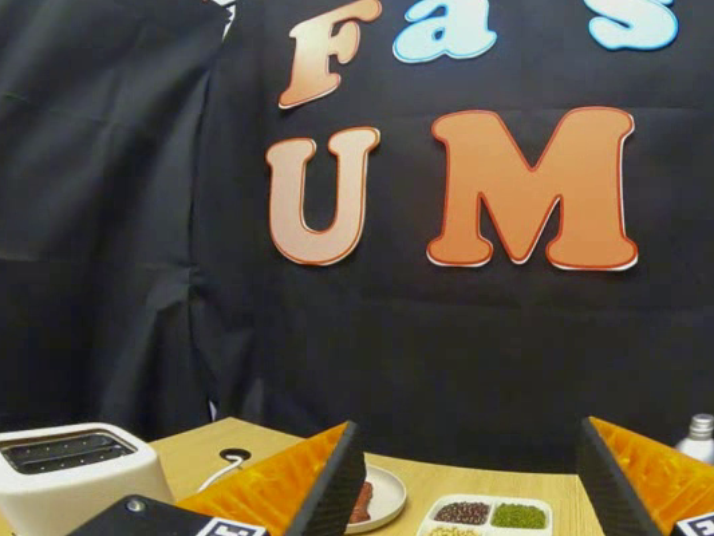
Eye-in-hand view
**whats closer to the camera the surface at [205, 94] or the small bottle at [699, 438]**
Going with the small bottle at [699, 438].

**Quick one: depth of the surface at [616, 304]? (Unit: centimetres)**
Looks like 63.0 cm.

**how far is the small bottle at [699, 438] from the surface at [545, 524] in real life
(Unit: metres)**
My estimate is 0.221 m.

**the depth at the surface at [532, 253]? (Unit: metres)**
About 0.712 m from the camera.

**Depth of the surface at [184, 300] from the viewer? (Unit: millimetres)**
Somewhere near 1134 mm.

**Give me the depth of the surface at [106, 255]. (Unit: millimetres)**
About 998 mm.

